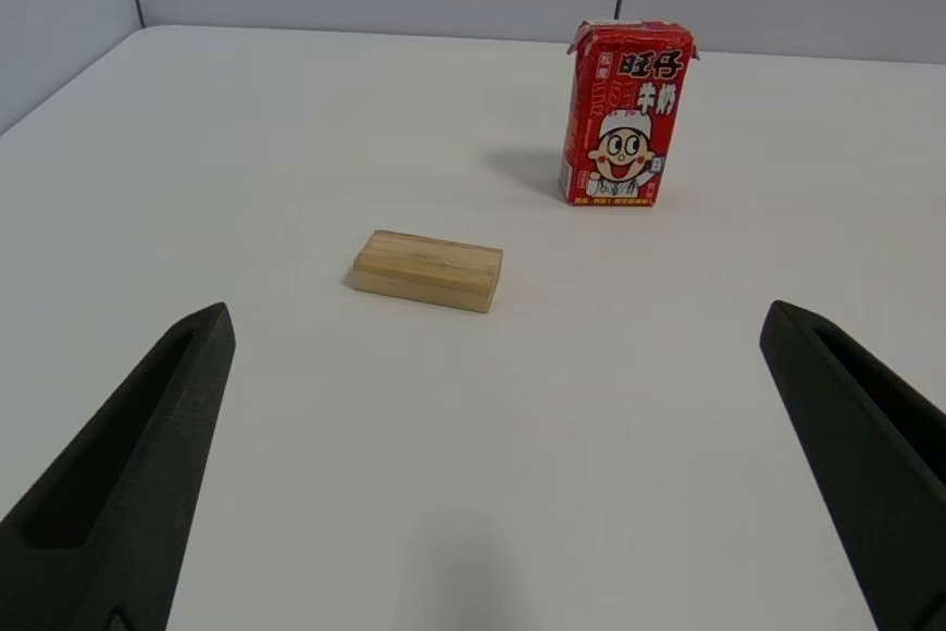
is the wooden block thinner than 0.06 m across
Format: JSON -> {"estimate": true}
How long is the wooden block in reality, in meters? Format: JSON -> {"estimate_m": 0.063}
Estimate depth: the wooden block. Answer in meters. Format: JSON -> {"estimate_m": 0.300}
